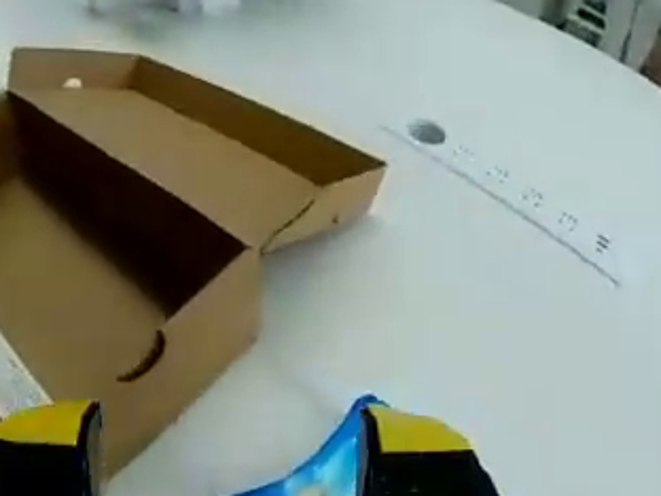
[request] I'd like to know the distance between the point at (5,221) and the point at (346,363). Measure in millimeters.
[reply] That's roughly 302 millimeters.
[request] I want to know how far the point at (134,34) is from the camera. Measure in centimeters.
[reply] Its depth is about 57 centimeters.
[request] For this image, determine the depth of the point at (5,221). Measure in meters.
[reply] Roughly 0.31 meters.
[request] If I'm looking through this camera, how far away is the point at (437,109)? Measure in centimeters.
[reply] Looks like 49 centimeters.
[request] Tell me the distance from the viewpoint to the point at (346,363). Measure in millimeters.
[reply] 279 millimeters from the camera.
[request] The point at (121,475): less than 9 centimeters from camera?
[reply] no
